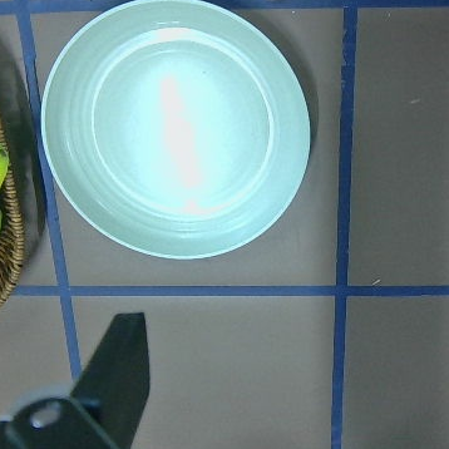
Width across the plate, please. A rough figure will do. 196 mm.
